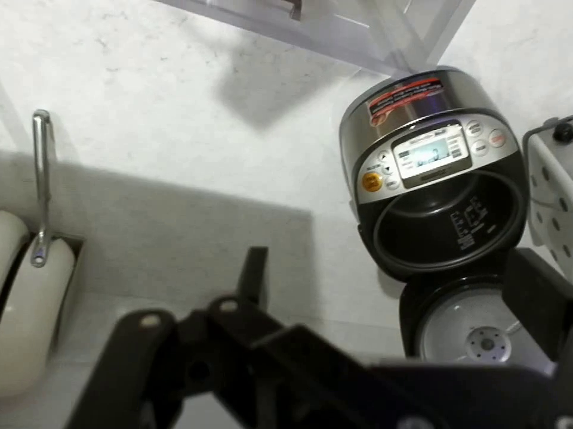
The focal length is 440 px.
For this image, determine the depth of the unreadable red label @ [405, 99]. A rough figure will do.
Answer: Somewhere near 56 centimeters.
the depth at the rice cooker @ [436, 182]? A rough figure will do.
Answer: Estimated at 52 centimeters.
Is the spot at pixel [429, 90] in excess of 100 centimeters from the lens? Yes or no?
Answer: No.
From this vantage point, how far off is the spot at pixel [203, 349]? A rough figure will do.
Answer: Approximately 11 centimeters.
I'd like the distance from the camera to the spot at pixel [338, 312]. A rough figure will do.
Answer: 106 centimeters.
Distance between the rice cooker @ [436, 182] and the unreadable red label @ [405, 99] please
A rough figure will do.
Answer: Best guess: 12 centimeters.
